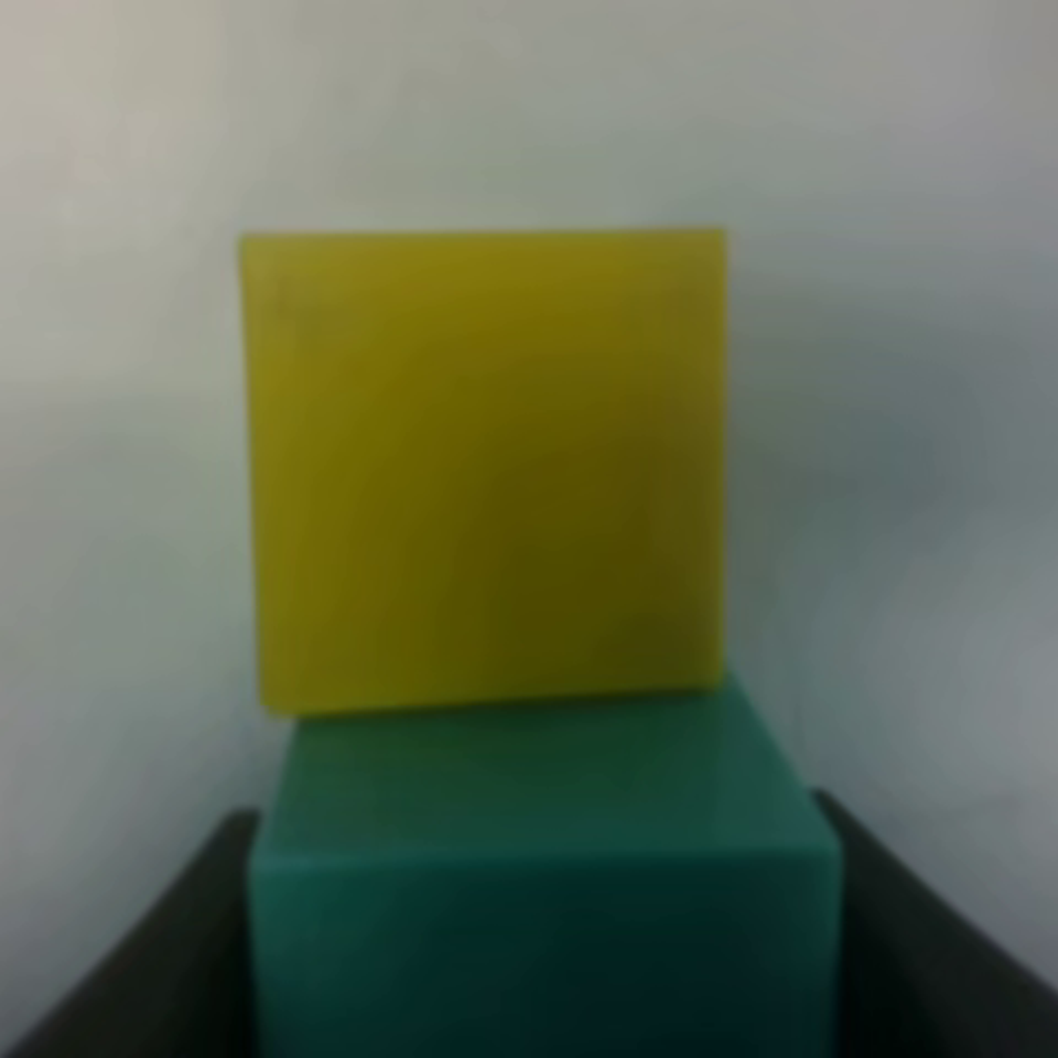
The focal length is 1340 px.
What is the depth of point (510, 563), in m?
0.117
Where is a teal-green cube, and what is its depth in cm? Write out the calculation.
Position in the image: (567, 880)
Edge pixels: (252, 870), (840, 870)
Apparent size = 840 - 252 = 588 px
Real size ≈ 4.2 cm
Distance = focal length × real size / apparent size = 1340 × 4.2 / 588 = 9.6 cm
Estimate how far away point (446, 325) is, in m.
0.113
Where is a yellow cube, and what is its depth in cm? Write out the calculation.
Position in the image: (483, 413)
Edge pixels: (255, 475), (722, 467)
Apparent size = √((722 - 255)² + (475 - 467)²) = 467 px
Real size ≈ 4.1 cm
Distance = focal length × real size / apparent size = 1340 × 4.1 / 467 = 11.8 cm
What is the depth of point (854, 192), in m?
0.150
